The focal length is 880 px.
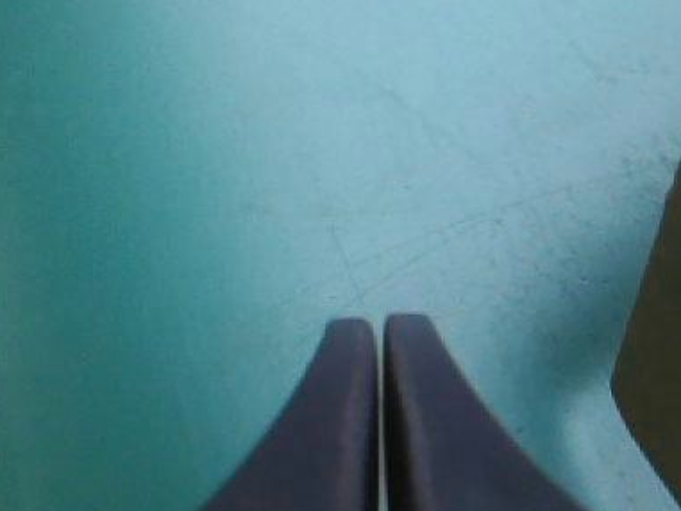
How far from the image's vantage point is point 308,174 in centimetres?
42.9

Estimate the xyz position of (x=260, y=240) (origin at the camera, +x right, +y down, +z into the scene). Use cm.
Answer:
(-3.8, -0.7, 41.9)

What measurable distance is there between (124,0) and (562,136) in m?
0.241

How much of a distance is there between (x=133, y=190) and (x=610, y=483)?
0.251m

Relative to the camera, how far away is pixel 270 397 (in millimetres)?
395

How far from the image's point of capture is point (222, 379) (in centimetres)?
39.7

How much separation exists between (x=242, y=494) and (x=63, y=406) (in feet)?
1.106

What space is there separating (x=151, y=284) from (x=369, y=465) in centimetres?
33.3

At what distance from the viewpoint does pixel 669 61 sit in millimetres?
445

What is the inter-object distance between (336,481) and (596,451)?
0.328 metres

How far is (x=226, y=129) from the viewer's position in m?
0.439

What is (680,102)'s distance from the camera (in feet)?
1.435

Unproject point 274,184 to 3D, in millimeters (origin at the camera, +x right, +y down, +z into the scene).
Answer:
(-32, -34, 428)

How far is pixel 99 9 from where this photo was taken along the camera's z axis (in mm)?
463

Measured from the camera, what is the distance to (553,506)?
0.248 ft

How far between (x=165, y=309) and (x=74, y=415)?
0.186ft

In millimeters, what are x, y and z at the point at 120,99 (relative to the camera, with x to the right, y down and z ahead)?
(-111, -79, 445)

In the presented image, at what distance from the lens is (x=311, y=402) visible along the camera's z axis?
9.5cm
